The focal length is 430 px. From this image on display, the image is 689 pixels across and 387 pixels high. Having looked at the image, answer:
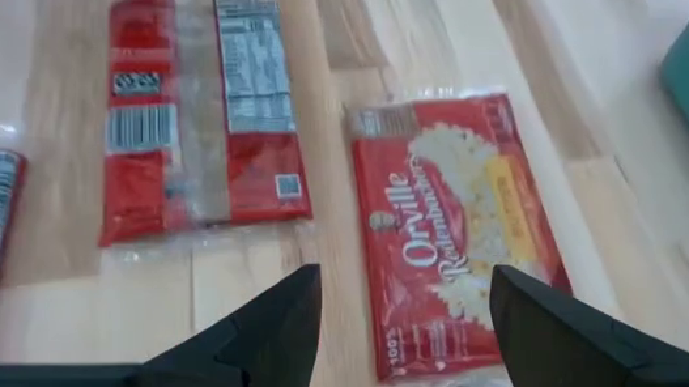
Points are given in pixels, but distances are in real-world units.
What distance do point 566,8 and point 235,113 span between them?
0.860ft

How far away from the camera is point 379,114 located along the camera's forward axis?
25.0 cm

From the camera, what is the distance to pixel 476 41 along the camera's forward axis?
0.973ft

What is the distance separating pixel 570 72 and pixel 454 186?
5.63 inches

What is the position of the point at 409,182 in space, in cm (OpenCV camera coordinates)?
(3.5, -0.6, 22.6)

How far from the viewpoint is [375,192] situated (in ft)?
0.727

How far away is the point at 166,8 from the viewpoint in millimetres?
280

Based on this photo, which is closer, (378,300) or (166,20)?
(378,300)

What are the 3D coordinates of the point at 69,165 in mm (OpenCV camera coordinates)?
(-148, -15, 236)

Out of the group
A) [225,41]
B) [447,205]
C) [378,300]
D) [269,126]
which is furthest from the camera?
[225,41]

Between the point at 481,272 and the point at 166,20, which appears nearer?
the point at 481,272

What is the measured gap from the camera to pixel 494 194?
22.4 centimetres

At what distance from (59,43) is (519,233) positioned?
29.6 cm

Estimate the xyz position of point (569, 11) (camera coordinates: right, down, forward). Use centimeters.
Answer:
(17.3, -14.0, 31.7)

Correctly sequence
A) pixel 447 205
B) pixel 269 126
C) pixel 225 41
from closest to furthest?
1. pixel 447 205
2. pixel 269 126
3. pixel 225 41

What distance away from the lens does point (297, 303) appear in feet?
0.265

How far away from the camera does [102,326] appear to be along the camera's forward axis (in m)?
0.200

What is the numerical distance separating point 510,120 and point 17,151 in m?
0.278

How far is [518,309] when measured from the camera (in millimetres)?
85

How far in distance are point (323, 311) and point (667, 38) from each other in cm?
33.0

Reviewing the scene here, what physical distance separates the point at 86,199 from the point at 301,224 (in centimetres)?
11.3

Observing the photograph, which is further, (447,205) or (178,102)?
(178,102)

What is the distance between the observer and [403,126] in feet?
0.799
